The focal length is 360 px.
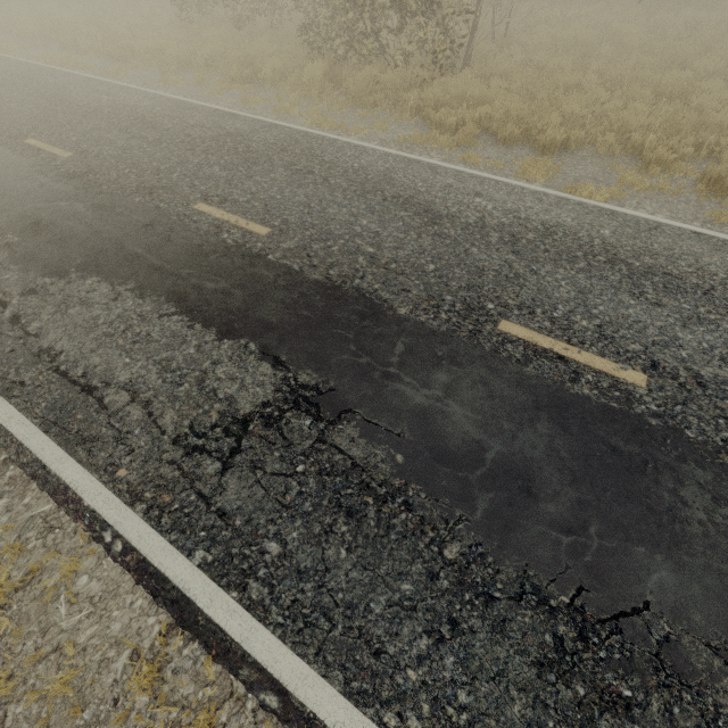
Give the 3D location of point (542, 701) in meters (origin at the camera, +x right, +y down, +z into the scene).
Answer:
(1.11, 2.10, 2.26)

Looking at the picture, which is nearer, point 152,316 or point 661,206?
point 152,316

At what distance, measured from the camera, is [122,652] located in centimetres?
258

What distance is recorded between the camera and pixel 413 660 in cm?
240

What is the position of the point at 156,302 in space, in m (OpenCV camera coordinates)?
(-2.55, -0.76, 4.47)

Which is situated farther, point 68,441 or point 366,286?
point 366,286

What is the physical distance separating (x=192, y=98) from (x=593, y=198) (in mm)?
10068

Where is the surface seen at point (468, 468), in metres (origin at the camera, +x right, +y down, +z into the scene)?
(0.90, 0.90, 3.13)

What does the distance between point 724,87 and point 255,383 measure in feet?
47.1

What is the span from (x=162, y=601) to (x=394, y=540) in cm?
179

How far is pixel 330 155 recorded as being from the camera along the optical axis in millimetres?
7043

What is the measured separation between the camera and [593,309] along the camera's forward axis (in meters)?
4.27

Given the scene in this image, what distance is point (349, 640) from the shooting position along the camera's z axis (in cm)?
248

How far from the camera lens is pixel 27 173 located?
6551 millimetres

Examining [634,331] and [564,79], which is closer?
[634,331]

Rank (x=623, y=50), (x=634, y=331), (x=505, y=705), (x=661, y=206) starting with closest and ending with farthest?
(x=505, y=705) → (x=634, y=331) → (x=661, y=206) → (x=623, y=50)

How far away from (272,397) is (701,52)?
1620cm

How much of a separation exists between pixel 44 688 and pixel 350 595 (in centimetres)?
204

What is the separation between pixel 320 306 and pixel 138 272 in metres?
2.56

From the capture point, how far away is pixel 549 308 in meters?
4.29

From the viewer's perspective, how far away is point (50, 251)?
513 centimetres

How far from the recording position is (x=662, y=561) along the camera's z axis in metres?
2.68

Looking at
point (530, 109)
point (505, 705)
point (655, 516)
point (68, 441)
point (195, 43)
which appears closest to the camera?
point (505, 705)
